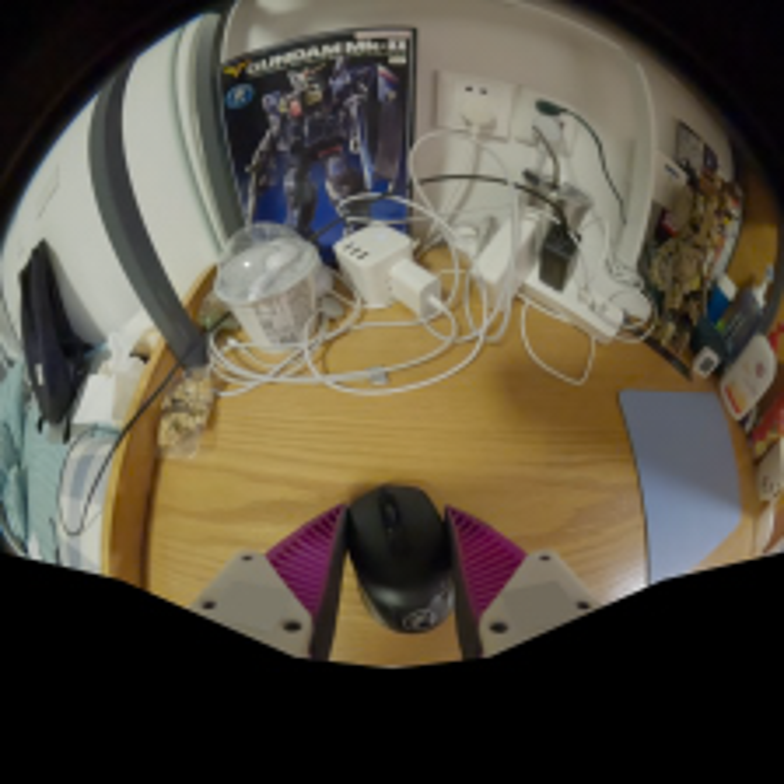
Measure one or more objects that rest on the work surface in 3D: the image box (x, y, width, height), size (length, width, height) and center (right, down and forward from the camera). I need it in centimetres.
- small clear plastic bag: [158, 368, 59, 90], [9.0, 5.8, 2.4], [-18.5, 2.1, 23.1] cm

